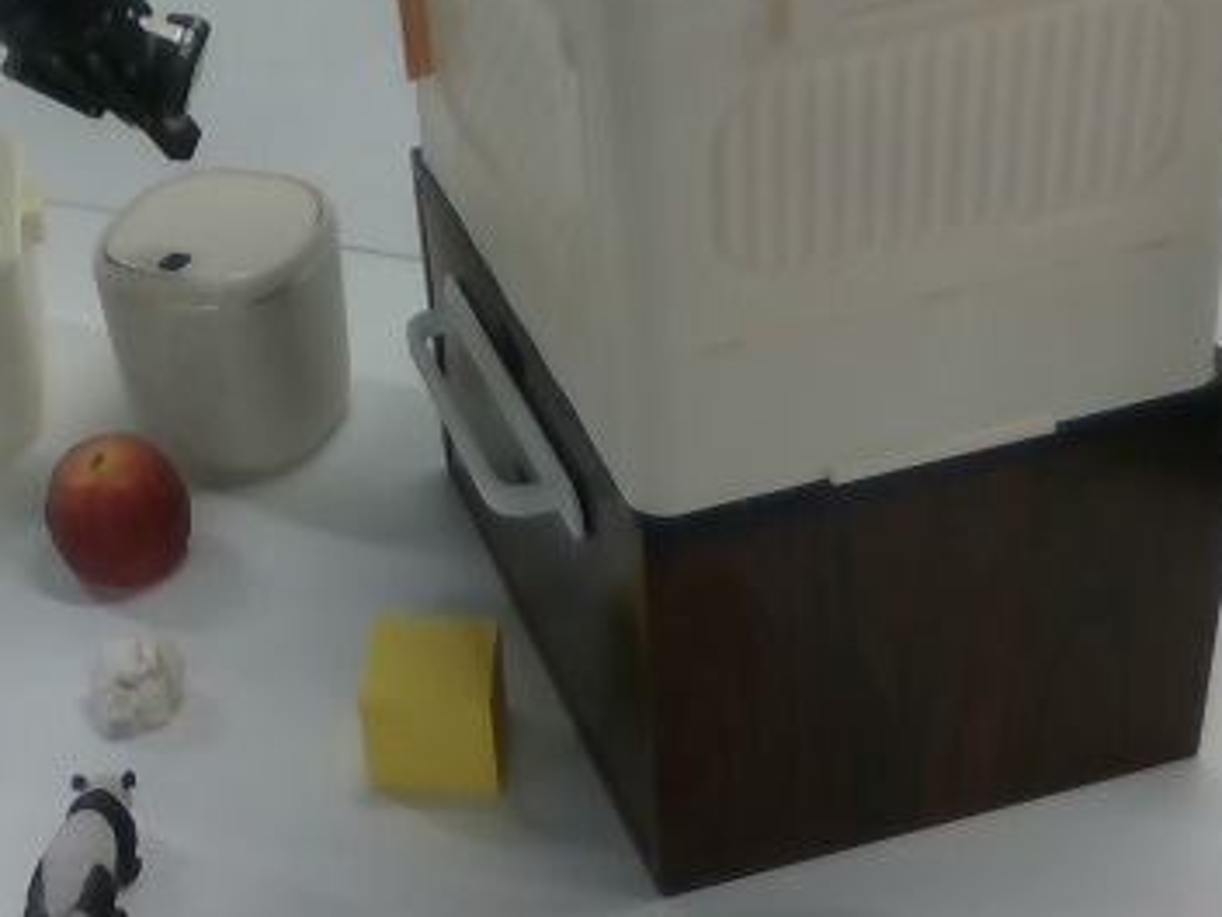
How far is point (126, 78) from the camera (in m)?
1.068
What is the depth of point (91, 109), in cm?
111.2
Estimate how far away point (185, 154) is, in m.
1.129
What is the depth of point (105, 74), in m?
1.065
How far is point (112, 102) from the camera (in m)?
1.099
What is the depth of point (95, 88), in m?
1.082
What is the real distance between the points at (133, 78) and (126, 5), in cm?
5.3
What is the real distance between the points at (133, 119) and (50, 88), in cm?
4.7
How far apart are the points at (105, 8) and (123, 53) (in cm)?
3.6
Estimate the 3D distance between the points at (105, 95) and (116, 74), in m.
0.028
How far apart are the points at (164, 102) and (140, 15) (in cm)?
5.6
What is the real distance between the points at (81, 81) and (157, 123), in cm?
5.0
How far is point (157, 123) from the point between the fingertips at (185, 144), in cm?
3.6
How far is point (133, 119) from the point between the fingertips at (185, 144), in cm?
4.2
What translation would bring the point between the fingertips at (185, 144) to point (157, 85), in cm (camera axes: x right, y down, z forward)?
-1.2, -2.6, -4.2
